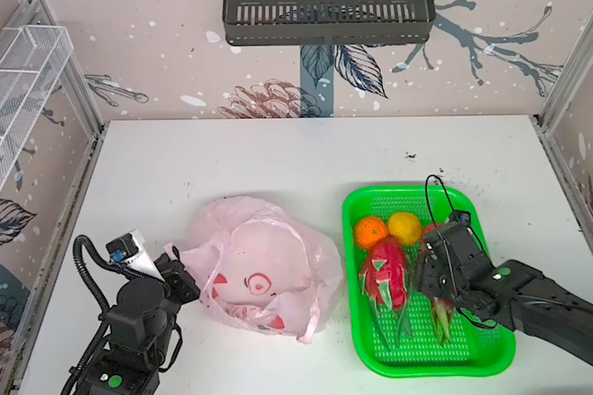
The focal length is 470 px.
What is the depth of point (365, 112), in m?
1.280
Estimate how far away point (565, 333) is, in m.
0.538
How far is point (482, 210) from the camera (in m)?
1.084
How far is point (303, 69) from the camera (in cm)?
118.3
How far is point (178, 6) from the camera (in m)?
1.040
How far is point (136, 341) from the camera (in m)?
0.577
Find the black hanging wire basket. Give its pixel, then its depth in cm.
(396, 7), 97.4 cm
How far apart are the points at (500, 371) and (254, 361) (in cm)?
41.4
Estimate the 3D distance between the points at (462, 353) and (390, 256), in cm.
21.2
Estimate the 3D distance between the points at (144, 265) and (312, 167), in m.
0.547
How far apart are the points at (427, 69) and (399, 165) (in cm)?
25.8
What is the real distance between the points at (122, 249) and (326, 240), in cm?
39.7
